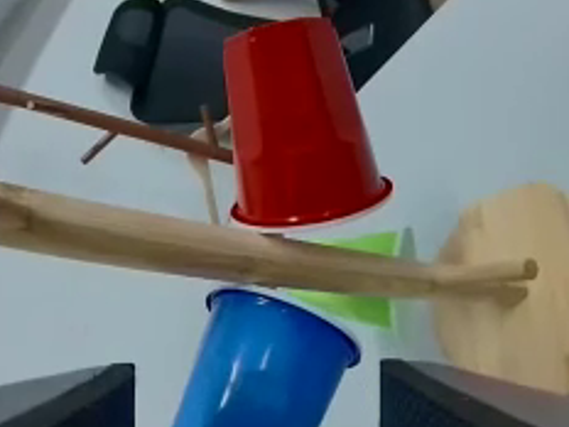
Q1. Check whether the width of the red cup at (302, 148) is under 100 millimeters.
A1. yep

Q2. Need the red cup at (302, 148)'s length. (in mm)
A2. 75 millimeters

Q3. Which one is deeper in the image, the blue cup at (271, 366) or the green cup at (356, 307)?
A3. the green cup

